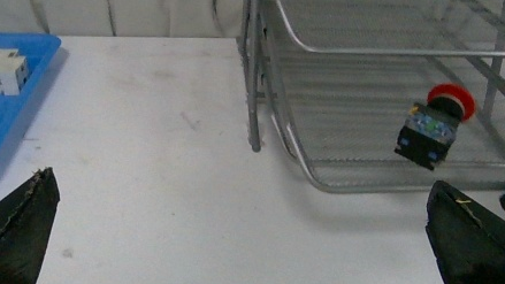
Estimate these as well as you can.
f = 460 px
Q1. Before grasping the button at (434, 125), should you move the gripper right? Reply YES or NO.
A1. YES

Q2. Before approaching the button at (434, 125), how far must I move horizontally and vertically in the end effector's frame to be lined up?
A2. right by 0.171 m, then down by 0.129 m

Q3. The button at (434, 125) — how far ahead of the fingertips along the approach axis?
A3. roughly 0.199 m

